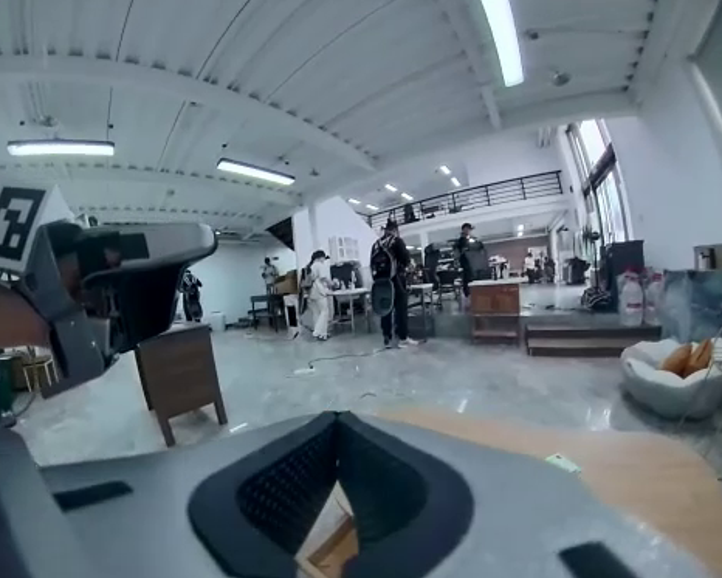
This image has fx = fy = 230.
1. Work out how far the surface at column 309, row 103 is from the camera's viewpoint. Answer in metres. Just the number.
2.107
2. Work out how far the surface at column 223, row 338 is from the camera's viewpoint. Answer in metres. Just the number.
4.555
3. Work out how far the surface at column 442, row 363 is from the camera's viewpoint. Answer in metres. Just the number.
2.360
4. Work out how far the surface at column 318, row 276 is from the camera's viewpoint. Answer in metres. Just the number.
4.038
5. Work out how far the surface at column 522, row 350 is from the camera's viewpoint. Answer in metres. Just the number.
2.324
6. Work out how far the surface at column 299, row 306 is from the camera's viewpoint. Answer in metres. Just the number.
4.241
